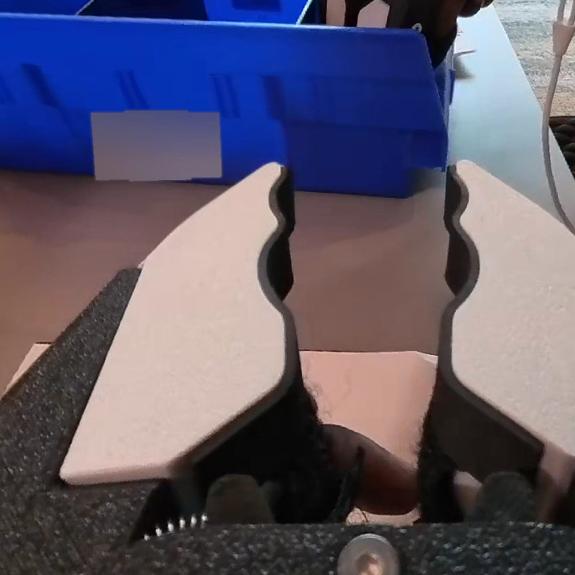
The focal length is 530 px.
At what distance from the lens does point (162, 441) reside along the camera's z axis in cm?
7.3

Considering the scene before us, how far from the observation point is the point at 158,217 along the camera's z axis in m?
0.292

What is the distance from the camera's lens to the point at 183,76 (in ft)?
0.761

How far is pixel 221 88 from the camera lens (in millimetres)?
234

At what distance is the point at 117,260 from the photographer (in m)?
0.274

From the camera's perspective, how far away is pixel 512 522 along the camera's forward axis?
2.29 inches

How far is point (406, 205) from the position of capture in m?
0.271

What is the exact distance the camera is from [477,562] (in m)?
0.053
